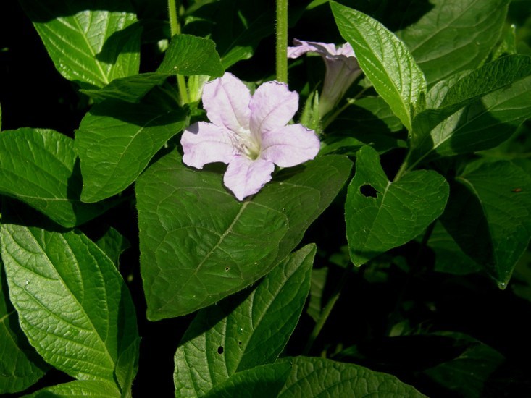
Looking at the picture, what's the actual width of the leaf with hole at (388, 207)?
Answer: 1.2 inches
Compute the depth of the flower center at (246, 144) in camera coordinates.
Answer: 11.7 inches
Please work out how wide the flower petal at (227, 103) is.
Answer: 0.6 inches
